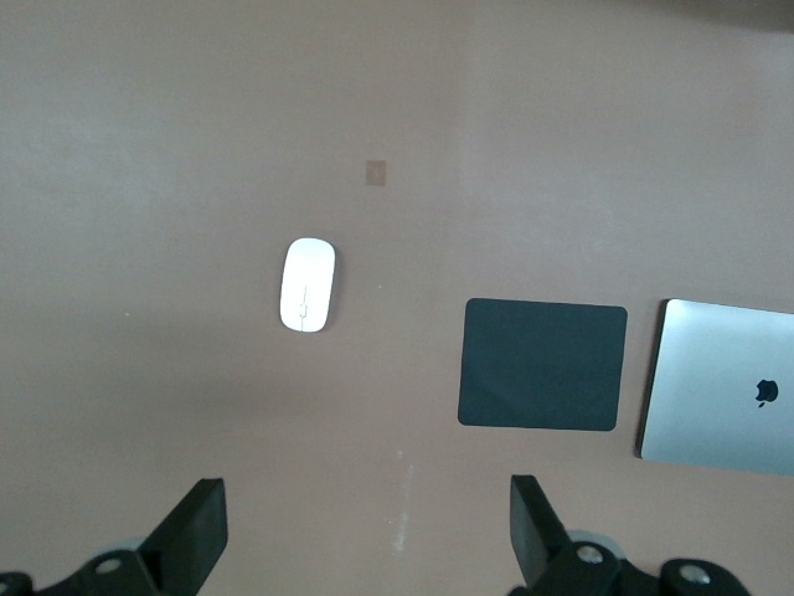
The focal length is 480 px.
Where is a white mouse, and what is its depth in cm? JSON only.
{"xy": [307, 282], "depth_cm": 57.8}
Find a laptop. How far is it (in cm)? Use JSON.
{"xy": [721, 402], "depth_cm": 62.3}
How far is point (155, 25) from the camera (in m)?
0.546
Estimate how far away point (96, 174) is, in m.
0.562
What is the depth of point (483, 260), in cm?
59.8
